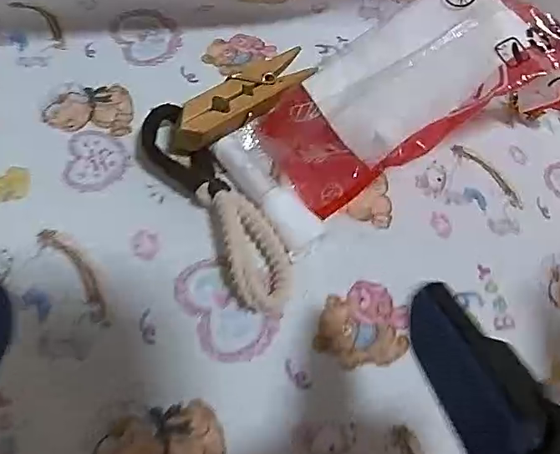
What is the Euclidean distance between the surface at [302, 167] and the surface at [449, 319]? No need to be exact.

~96 millimetres

quick check: the surface at [449, 319] or the surface at [302, 167] closer to cam?

the surface at [449, 319]

From where this photo was taken, how far away is the surface at [452, 85]? No need to be exact.

~156 millimetres

In this photo, does the surface at [473, 79] lie less than 210 millimetres from the point the shot was taken from?

yes

Relative to the camera, is the surface at [125, 91] nearer than the surface at [92, 332]?

no

Is the surface at [364, 212] in excess of 300 millimetres from the lens?

no

